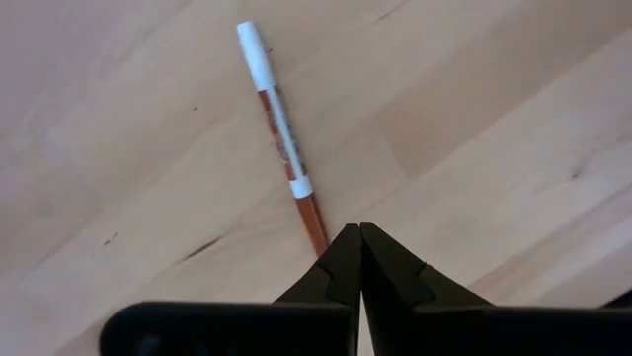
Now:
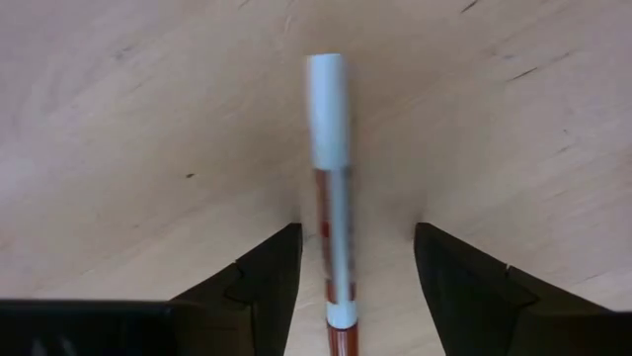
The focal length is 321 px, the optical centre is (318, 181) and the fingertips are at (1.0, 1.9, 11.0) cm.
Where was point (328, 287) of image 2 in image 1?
[287, 169]
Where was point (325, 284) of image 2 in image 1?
[285, 168]
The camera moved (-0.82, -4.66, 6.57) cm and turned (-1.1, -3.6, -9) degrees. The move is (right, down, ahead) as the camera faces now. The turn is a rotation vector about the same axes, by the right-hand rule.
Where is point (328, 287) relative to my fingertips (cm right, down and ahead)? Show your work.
Match in image 1: (287, 169)
Lens distortion: small
Without the rotation = (287, 169) rotated by (1.1, 3.6, 9) degrees = (310, 160)
Disparity in y = 160 - 287 = -127 px
Pixels from centre = 160 - 181 = -21 px
Depth = (focal length * move down - pixels from centre * move ahead) / disparity = (321 * (-4.66) - (-21) * 6.57) / (-127) = (-1495.86 - (-137.97)) / (-127) = -1357.89 / (-127) = 10.7 cm
Right of the camera = (x - centre x) * depth / focal length = (328 - 318) * 10.7 / 321 = 0.3 cm
Down from the camera = (y - centre y) * depth / focal length = (287 - 181) * 10.7 / 321 = 3.5 cm
Offset = (right, down, depth) - fingertips = (0.3, 3.5, 10.7) - (1.0, 1.9, 11.0) = (-0.7, 1.6, -0.3) cm
Is that point where the fingertips would close? maybe
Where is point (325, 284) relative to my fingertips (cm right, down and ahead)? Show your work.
Match in image 1: (285, 168)
Lens distortion: small
Without the rotation = (285, 168) rotated by (1.1, 3.6, 9) degrees = (308, 159)
Disparity in y = 159 - 284 = -125 px
Pixels from centre = 159 - 181 = -22 px
Depth = (focal length * move down - pixels from centre * move ahead) / disparity = (321 * (-4.66) - (-22) * 6.57) / (-125) = (-1495.86 - (-144.54)) / (-125) = -1351.32 / (-125) = 10.8 cm
Right of the camera = (x - centre x) * depth / focal length = (325 - 318) * 10.8 / 321 = 0.2 cm
Down from the camera = (y - centre y) * depth / focal length = (284 - 181) * 10.8 / 321 = 3.5 cm
Offset = (right, down, depth) - fingertips = (0.2, 3.5, 10.8) - (1.0, 1.9, 11.0) = (-0.8, 1.6, -0.2) cm
Is that point where the fingertips would close? maybe
